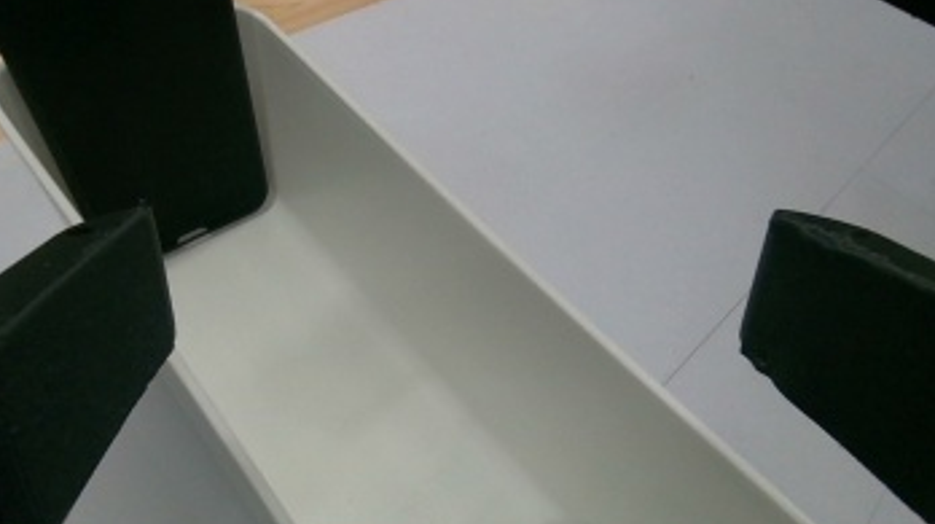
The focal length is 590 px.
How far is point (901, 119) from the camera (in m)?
0.41
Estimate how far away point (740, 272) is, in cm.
30.6
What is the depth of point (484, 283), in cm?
18.5
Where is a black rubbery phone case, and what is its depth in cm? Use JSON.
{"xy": [116, 41], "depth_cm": 19.8}
